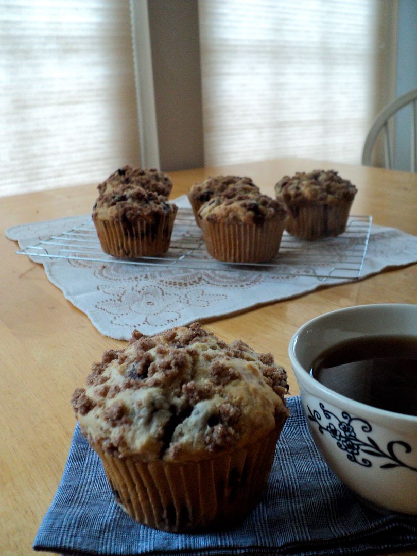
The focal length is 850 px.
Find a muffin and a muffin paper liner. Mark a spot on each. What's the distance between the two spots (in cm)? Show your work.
Muffin: at (183, 426), depth ≈ 33.4 cm
Muffin paper liner: at (192, 487), depth ≈ 33.6 cm
Gap across the image ≈ 2.4 cm
Depth gap = 33.6 − 33.4 = 0.2 cm
Distance = √(gap across the image² + depth gap²) = √(2.4² + 0.2²) = 2.4 cm
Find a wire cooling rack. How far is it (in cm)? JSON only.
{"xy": [196, 256], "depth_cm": 75.6}
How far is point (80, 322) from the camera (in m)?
0.577
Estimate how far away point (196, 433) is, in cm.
33.2
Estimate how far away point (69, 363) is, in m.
0.502
